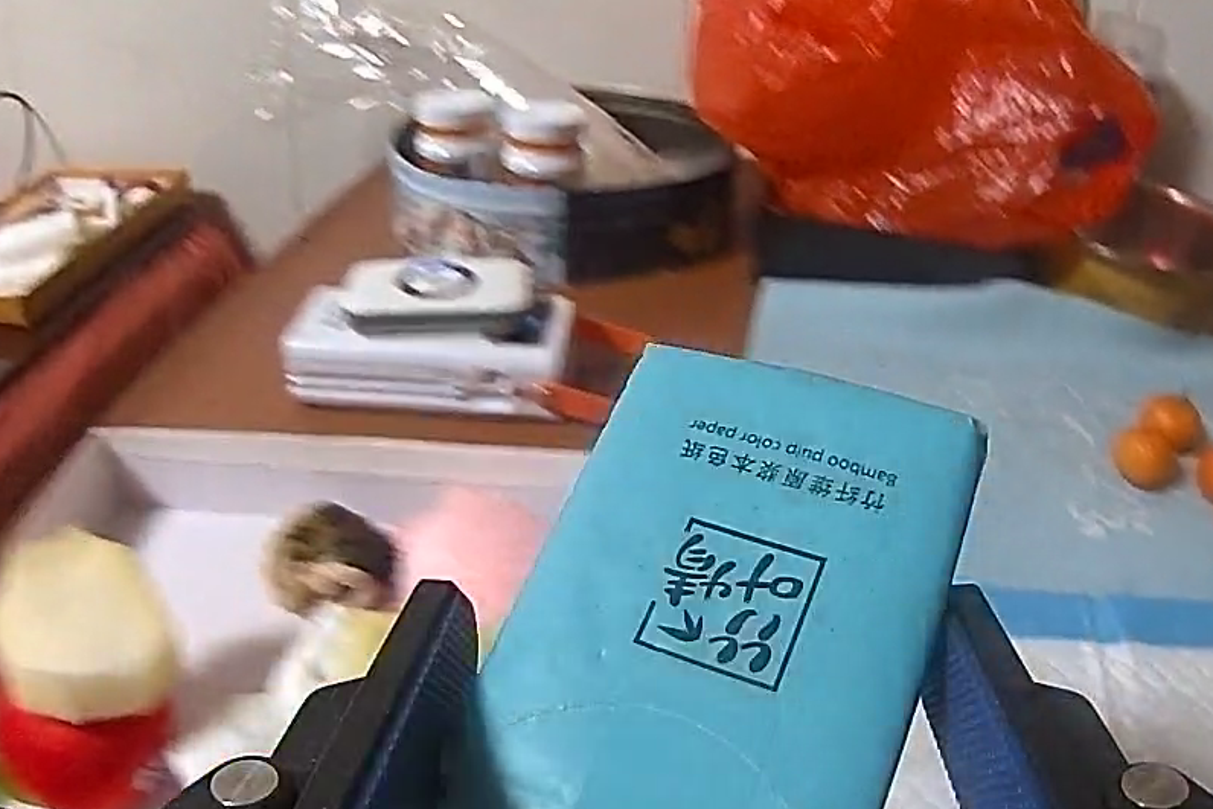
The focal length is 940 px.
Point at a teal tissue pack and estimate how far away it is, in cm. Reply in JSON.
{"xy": [692, 707], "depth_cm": 9.7}
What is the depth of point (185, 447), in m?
0.383
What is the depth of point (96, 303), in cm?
71.2
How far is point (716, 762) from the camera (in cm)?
9.3
